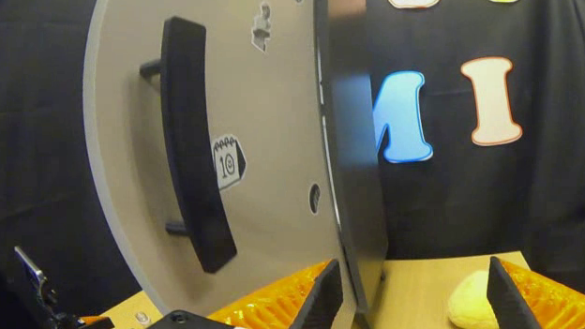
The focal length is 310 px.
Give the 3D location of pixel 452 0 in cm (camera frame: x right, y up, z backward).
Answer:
(45.6, 59.9, -71.3)

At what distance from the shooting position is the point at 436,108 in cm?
77.8

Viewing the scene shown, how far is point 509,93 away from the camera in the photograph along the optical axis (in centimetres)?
67.5

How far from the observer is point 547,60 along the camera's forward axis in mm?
592

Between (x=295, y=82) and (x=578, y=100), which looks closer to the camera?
(x=295, y=82)

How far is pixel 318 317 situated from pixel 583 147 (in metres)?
0.917

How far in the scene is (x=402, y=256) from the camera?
898 mm

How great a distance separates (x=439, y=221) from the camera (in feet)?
2.722

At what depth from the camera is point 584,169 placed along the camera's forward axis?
0.551 m

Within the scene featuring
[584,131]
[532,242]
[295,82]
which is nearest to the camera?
[295,82]

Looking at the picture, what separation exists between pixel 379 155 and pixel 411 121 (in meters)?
0.150

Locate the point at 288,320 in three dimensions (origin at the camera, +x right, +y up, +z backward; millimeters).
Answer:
(-8, -65, -100)

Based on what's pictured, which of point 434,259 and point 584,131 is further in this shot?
point 434,259

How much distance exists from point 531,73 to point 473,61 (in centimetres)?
18.9

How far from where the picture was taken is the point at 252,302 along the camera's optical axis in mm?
114

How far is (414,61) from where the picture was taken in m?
0.785

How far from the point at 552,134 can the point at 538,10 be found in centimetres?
47.8
